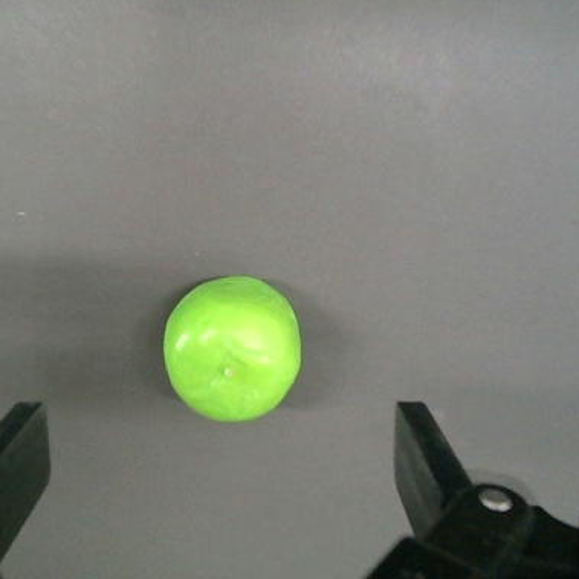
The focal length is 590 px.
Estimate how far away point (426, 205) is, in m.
0.361
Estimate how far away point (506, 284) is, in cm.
36.7
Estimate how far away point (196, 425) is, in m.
0.381
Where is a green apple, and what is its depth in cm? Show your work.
Pixel: (232, 349)
Edge pixels: (232, 277), (232, 420)
Span in the image = 420 − 277 = 143 px
Actual span ≈ 7.7 cm
Depth = focal length × actual span / span in the image = 590 × 7.7 / 143 = 31.8 cm
